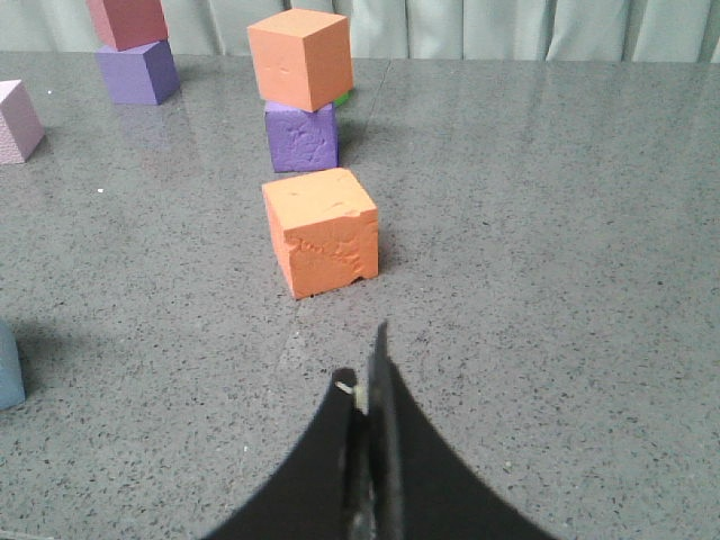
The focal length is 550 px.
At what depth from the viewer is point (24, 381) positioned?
0.33 m

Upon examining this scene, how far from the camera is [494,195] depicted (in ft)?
1.53

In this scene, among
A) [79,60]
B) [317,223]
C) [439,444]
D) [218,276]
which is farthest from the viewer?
[79,60]

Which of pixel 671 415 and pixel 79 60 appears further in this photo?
pixel 79 60

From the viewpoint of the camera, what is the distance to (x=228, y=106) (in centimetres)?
63.0

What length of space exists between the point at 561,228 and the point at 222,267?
0.845ft

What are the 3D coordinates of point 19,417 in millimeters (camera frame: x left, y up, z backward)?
(189, -90, -314)

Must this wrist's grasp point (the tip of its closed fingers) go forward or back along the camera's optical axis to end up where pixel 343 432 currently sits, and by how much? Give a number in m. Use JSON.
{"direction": "back", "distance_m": 0.031}

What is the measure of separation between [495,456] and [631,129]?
1.302ft

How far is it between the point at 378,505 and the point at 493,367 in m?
0.24

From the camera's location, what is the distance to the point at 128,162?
21.25 inches

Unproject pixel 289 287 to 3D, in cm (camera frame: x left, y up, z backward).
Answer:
(4.7, -2.1, -38.7)

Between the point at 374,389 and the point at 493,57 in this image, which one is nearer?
the point at 374,389

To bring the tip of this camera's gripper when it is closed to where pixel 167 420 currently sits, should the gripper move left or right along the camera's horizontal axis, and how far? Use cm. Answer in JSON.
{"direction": "left", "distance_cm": 10.7}

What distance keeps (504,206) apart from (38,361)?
351 mm

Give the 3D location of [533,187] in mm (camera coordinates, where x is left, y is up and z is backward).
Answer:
(-151, 59, -472)

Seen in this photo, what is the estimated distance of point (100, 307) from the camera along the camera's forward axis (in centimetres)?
38.0

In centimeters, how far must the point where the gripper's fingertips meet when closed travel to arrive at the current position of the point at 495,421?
20.2

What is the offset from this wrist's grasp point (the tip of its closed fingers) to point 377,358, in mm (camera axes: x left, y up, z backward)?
(-1, 11, 0)

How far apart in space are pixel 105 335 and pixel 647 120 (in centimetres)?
52.5

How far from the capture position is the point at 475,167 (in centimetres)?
50.2

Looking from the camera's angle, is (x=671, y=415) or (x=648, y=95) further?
(x=648, y=95)

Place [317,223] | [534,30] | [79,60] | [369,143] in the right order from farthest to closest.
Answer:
[79,60] → [534,30] → [369,143] → [317,223]

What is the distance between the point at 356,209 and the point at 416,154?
193 mm

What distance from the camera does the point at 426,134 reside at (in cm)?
55.7

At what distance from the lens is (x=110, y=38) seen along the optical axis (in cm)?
60.6

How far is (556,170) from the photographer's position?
49.2 cm
